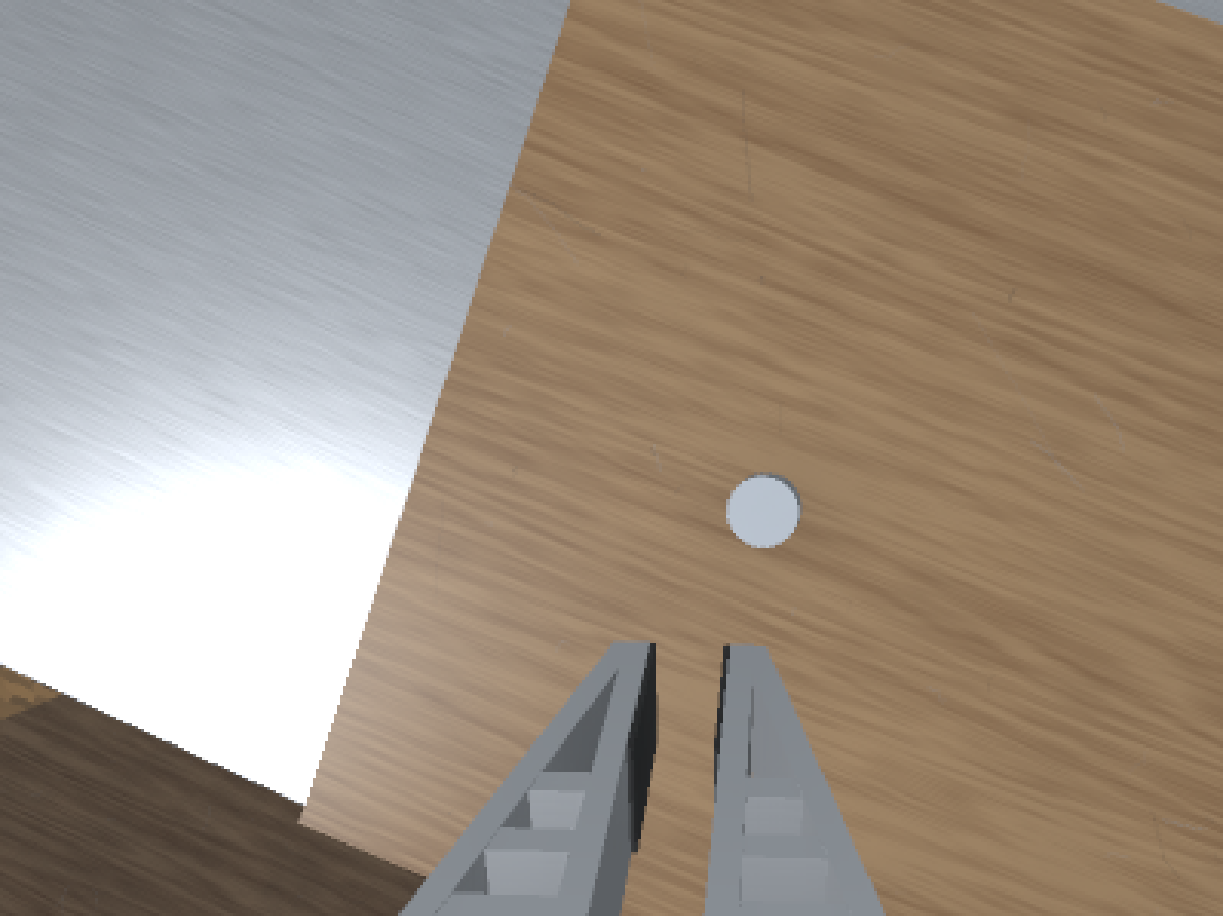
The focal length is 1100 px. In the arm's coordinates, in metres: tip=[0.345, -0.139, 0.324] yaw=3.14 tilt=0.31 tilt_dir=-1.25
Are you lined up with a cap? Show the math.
Cap: at (764, 510)
Where the gripper would land: (827, 466)
Offset right in the image: about -0.023 m
Offset up in the image: about -0.016 m
Image right, in the arm's axes = (cos(yaw), sin(yaw)) = (cos(3.14), sin(3.14)) = (-1.000, 0.002)
Image up, in the arm's axes = (-sin(yaw), cos(yaw)) = (-0.002, -1.000)
Move = offset right * image right + offset up * image up = -0.023 * (-1.000, 0.002) + (-0.016) * (-0.002, -1.000) = (0.023, 0.016) m
Target = tip + move = (0.345, -0.139) + (0.023, 0.016) = (0.368, -0.123) m
Distance to move = sqrt(0.023^2 + 0.016^2) = 0.028 m
Lined up (within 0.02 m)? 0.028 >= 0.02, so no
